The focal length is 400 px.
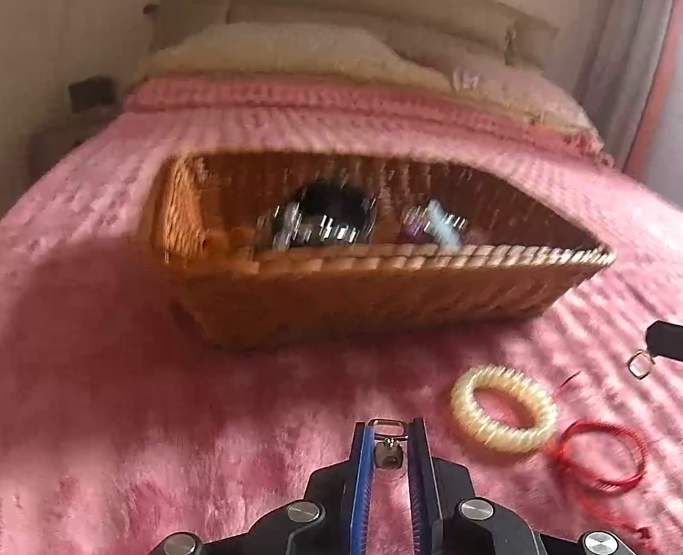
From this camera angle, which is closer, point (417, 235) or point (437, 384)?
point (437, 384)

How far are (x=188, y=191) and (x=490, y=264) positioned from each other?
8.38 inches

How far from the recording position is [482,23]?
157.8 cm

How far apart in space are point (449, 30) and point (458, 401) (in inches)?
74.90

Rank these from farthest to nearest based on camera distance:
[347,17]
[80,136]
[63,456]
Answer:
[347,17] → [80,136] → [63,456]

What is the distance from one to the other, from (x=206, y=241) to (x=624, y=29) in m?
2.55

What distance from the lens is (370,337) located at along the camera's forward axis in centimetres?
21.8

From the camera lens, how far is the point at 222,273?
0.475 ft

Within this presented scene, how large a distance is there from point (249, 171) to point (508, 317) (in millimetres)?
217

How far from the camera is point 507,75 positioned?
127.3 centimetres

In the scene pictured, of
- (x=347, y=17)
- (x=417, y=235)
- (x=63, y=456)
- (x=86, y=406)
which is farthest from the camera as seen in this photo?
(x=347, y=17)

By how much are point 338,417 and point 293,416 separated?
2.0 centimetres

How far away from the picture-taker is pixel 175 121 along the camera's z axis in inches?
26.40

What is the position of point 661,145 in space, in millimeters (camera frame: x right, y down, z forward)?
(1647, -791, 1544)

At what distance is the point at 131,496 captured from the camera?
120 mm

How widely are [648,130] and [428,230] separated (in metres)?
2.18

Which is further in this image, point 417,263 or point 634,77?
point 634,77

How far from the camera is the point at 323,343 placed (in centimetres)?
20.9

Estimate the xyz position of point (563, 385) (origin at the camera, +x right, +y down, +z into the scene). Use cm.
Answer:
(12.9, 6.1, 20.2)

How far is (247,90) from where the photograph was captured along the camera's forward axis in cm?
91.4

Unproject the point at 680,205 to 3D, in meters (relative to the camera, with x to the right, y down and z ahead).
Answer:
(1.685, -0.446, 1.474)

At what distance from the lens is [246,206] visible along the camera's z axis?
11.92 inches

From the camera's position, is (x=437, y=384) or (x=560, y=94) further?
(x=560, y=94)
